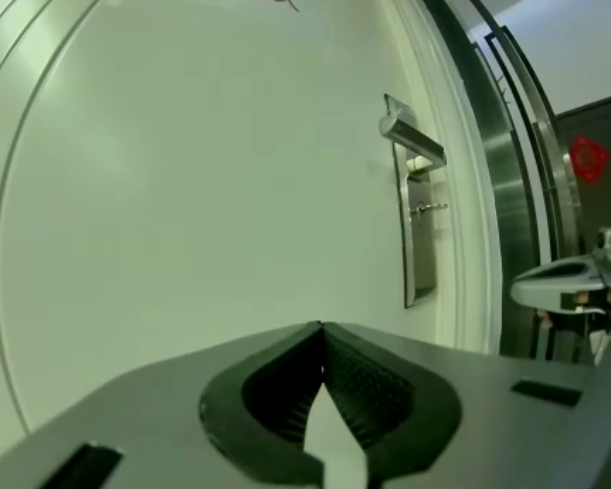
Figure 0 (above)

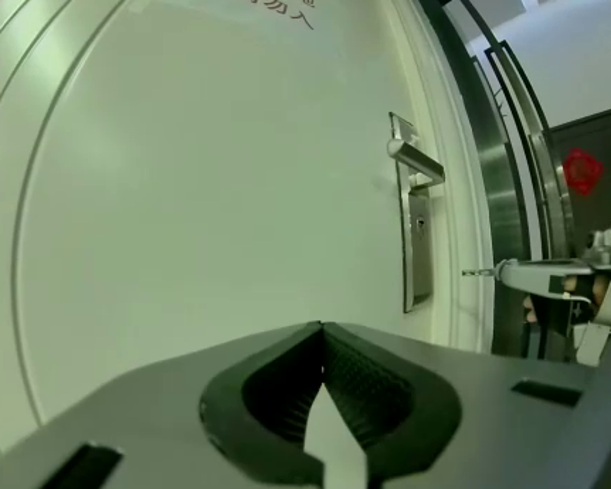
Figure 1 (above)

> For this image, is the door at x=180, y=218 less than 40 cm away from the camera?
yes
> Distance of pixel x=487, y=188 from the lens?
48.1 cm
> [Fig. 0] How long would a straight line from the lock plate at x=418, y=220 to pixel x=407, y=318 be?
14.1 cm
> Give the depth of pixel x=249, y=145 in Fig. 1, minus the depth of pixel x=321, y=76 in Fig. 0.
-3.2 cm
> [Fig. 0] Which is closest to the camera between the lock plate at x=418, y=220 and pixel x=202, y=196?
pixel x=202, y=196
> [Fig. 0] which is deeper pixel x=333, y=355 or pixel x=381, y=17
pixel x=381, y=17
